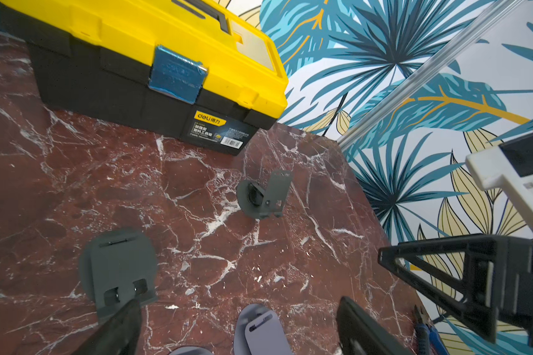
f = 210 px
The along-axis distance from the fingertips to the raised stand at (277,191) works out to 10.8 inches.
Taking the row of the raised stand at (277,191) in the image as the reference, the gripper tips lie below it.
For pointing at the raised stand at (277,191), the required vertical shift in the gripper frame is down.
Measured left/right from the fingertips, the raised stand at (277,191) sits 2.8 inches to the right.
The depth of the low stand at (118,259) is 9.7 inches.
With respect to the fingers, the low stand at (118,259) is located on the left.
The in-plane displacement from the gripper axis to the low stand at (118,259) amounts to 5.5 inches to the left and 3.7 inches down.
